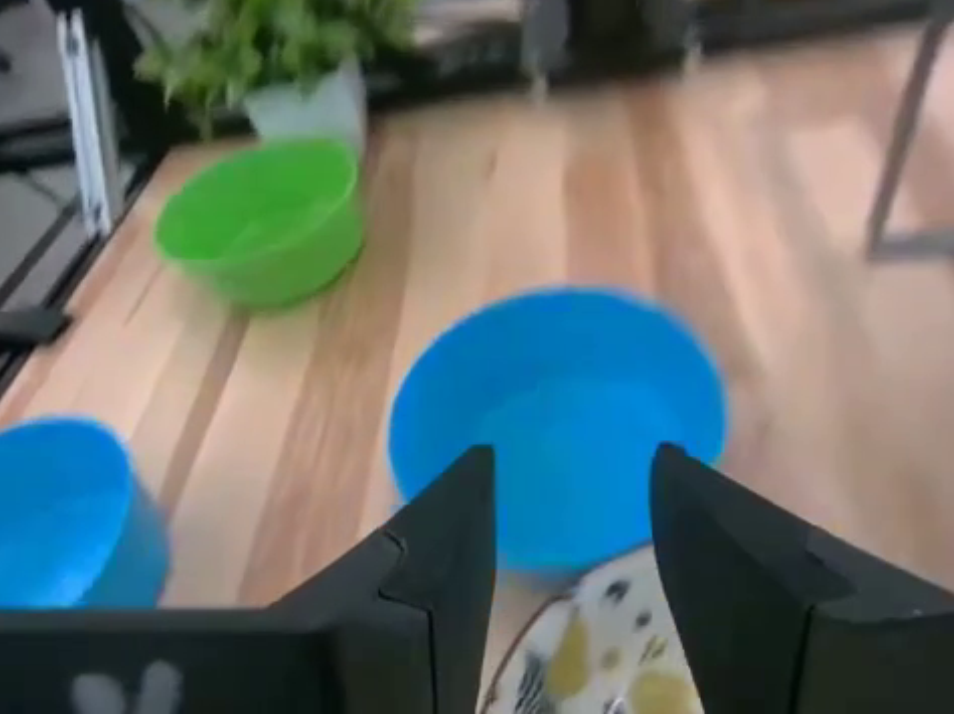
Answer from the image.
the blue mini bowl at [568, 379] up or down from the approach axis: Down
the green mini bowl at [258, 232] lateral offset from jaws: Left by 17.0 cm
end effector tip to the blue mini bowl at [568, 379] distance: 18.6 cm
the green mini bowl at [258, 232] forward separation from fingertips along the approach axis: 31.4 cm
